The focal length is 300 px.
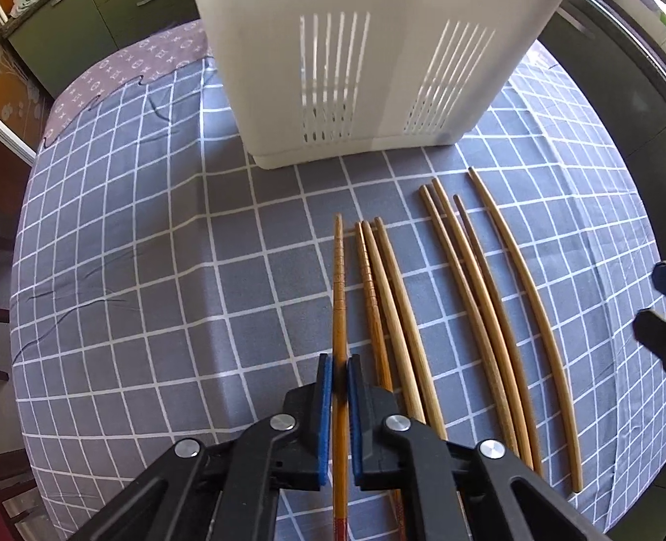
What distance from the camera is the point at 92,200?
6.17 inches

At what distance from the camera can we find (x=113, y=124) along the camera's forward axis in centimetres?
17.4

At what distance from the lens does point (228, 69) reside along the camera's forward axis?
0.291 ft

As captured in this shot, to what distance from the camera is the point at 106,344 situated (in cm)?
13.4

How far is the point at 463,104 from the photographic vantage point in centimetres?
13.1

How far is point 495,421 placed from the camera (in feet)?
0.438

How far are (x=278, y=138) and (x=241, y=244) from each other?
0.187 feet

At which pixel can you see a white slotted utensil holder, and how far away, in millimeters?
(375, 57), 96 millimeters

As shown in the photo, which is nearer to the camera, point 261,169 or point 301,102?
point 301,102

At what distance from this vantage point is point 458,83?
11.4cm

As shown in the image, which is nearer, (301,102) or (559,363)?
(301,102)

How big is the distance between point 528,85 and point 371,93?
0.218m

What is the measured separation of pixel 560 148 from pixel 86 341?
374 millimetres

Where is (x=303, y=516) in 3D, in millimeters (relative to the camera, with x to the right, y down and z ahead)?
(-16, 125, 117)

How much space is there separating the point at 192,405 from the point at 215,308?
0.051 meters

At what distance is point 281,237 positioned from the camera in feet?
0.505

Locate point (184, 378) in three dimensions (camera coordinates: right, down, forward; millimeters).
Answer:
(-75, 54, 133)

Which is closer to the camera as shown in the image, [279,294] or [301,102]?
[301,102]
